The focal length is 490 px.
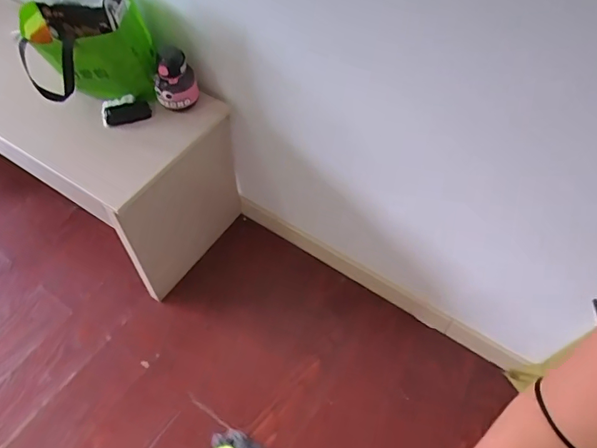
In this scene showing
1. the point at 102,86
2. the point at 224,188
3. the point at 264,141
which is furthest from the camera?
the point at 224,188

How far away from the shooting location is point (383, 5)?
594 millimetres

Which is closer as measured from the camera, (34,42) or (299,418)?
(34,42)

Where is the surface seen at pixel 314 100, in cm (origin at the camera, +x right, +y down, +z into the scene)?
(3.4, -27.2, 107.2)

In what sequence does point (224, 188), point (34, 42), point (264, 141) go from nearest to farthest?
point (34, 42)
point (264, 141)
point (224, 188)

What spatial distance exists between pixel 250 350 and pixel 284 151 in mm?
589

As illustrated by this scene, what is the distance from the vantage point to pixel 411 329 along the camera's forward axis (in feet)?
4.767

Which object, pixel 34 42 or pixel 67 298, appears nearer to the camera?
pixel 34 42

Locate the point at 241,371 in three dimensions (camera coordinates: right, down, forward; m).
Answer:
(-0.164, 0.425, 1.404)

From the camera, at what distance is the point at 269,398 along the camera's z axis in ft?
4.491

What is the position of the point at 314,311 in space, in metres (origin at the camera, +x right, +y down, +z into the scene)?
(0.048, 0.272, 1.507)

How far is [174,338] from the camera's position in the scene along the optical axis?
143.3 centimetres

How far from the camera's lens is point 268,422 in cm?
127.1

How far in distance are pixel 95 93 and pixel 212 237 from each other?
57.2 centimetres

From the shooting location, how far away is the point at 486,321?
4.302 feet

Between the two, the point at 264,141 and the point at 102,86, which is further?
the point at 264,141

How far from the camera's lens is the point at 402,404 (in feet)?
4.326

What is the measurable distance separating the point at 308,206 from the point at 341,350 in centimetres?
43.3

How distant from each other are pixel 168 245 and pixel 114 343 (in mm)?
330

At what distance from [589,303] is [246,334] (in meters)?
0.908

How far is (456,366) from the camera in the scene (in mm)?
1380

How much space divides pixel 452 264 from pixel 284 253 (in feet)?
2.014

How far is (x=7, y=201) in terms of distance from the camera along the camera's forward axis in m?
1.683
